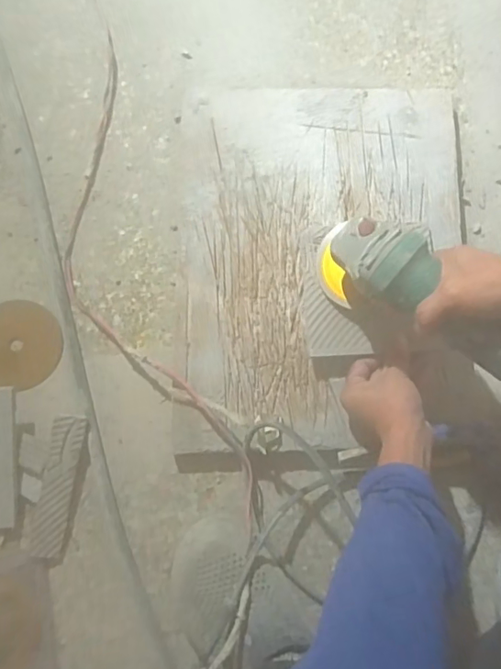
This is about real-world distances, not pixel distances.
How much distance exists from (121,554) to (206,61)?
1.945 ft

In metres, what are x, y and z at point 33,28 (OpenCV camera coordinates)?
(-0.282, -0.397, 0.630)

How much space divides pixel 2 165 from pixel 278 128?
0.344 metres

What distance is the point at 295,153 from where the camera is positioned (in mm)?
596

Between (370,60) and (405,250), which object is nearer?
(405,250)

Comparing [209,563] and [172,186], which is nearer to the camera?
[209,563]

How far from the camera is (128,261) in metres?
0.614

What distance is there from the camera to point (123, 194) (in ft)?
2.023

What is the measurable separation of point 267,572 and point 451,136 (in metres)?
0.529

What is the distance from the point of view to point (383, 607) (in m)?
0.357

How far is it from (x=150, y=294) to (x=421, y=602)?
40.9 centimetres

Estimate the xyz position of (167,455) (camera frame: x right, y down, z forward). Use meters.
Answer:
(-0.094, 0.134, 0.601)

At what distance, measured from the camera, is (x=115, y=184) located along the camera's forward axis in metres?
0.617

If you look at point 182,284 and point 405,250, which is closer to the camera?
point 405,250

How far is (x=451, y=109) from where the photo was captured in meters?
0.594

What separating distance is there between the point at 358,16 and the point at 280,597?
0.694 metres

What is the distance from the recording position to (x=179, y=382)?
569mm

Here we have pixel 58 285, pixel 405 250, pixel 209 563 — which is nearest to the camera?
pixel 405 250

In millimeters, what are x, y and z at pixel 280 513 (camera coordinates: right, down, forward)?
(32, 186, 566)

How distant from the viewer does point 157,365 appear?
1.862 ft

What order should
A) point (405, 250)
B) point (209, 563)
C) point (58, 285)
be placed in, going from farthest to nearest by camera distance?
point (58, 285), point (209, 563), point (405, 250)

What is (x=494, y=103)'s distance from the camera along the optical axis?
0.625 meters

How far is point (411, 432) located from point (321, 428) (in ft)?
0.399
